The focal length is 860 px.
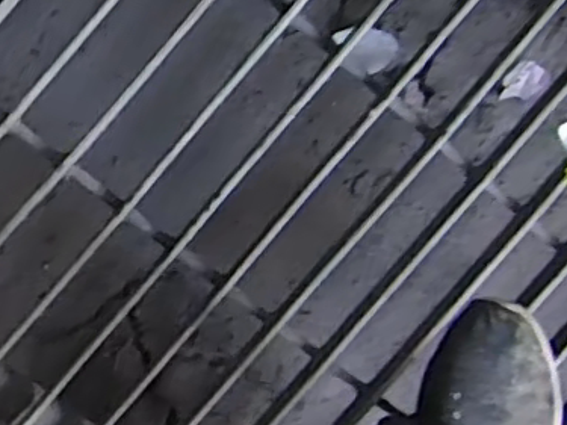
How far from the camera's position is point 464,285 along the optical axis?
62.1 centimetres

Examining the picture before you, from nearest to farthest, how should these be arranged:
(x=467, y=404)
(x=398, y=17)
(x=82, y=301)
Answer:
(x=467, y=404), (x=398, y=17), (x=82, y=301)

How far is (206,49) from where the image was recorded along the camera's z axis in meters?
0.747

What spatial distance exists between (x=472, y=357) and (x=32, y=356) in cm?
42.6

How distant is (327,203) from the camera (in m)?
0.799

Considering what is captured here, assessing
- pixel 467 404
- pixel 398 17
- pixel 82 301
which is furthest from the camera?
pixel 82 301

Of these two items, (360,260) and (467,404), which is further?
(360,260)

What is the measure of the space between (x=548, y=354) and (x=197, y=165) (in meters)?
0.350

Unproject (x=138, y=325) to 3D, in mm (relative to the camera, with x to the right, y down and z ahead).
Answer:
(-126, 99, 769)

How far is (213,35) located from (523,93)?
10.77 inches

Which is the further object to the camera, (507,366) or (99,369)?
(99,369)

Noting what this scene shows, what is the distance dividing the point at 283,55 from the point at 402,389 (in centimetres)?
31.2

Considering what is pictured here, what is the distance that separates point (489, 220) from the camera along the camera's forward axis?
65.6 cm

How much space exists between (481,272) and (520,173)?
3.24 inches

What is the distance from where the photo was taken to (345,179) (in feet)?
2.593

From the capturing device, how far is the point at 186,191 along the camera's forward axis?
778 millimetres

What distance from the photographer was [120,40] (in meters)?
0.780

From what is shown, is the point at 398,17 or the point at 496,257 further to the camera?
the point at 398,17

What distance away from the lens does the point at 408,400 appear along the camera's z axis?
63.9 cm

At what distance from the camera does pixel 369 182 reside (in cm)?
77.1

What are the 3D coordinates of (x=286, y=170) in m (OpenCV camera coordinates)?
(0.003, -0.038, 0.773)

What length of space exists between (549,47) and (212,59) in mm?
290

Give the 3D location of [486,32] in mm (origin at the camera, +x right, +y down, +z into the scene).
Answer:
(169, -150, 707)
